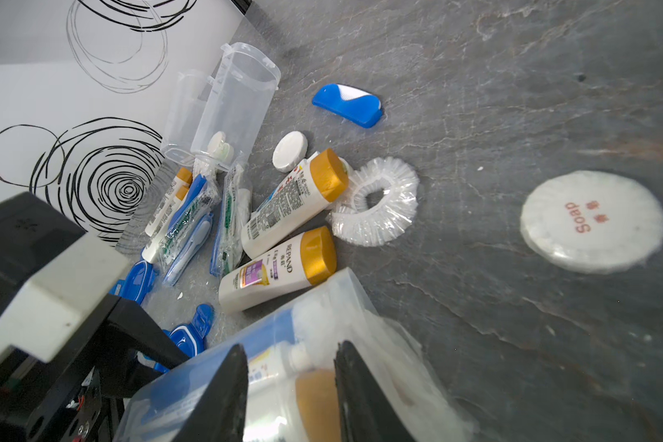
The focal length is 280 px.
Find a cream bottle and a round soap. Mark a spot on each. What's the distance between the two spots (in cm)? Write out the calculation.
Cream bottle: pixel (314, 184), depth: about 21.7 cm
Round soap: pixel (592, 218), depth: about 12.5 cm
Offset across the image: about 11.9 cm
Depth offset = 21.7 - 12.5 = 9.2 cm
Straight-line distance = sqrt(offset across the image^2 + depth offset^2) = sqrt(11.9^2 + 9.2^2) = 15.0 cm
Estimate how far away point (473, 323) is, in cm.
14.6
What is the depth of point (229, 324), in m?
0.271
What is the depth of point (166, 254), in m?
0.378
